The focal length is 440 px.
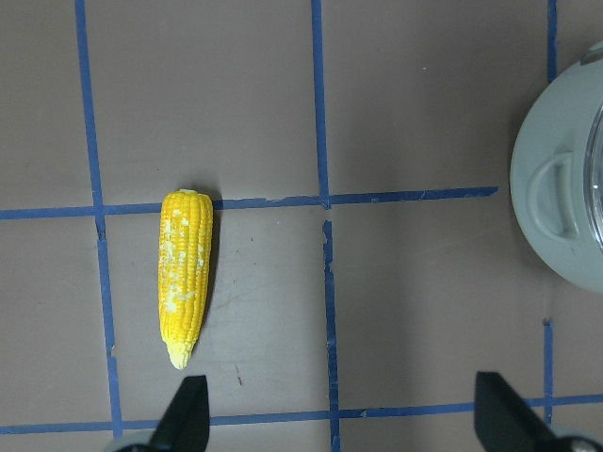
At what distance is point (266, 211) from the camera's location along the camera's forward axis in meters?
0.46

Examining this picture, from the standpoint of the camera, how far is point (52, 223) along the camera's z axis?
0.46 m

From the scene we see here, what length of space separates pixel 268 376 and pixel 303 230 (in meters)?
0.17

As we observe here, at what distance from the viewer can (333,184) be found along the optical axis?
459 millimetres

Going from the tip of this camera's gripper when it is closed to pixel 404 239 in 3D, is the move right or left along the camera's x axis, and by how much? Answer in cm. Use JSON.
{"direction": "right", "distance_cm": 9.5}

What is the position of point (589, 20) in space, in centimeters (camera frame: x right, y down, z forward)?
(29.5, -21.5, 44.9)

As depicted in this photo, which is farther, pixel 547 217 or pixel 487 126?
pixel 487 126

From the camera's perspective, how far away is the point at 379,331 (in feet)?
1.56

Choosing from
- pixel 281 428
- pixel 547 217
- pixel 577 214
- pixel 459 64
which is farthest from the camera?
pixel 281 428

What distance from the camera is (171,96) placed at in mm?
449

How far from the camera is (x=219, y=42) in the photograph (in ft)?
1.46

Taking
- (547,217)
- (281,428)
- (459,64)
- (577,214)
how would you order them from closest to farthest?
(577,214) → (547,217) → (459,64) → (281,428)

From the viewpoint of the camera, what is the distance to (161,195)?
459mm

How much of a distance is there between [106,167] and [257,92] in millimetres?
175

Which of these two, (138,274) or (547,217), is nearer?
(547,217)

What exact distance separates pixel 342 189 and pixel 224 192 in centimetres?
12.4

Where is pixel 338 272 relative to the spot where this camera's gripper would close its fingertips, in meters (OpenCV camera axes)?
(0.025, -0.009, 0.308)

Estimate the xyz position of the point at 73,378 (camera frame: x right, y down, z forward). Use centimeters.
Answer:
(-25.0, 16.4, 47.4)

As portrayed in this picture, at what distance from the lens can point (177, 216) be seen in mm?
414

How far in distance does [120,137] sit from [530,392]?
0.52 m

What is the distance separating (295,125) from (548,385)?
0.40m

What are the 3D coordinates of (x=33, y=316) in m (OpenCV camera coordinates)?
(-0.290, 0.096, 0.467)

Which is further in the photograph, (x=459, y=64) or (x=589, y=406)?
(x=589, y=406)

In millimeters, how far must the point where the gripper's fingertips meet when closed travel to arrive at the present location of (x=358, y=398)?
350

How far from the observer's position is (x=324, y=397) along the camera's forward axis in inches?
18.92

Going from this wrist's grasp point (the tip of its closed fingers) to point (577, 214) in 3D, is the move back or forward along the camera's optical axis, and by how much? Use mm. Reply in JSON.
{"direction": "forward", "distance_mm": 185}

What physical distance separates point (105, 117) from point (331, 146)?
9.21 inches
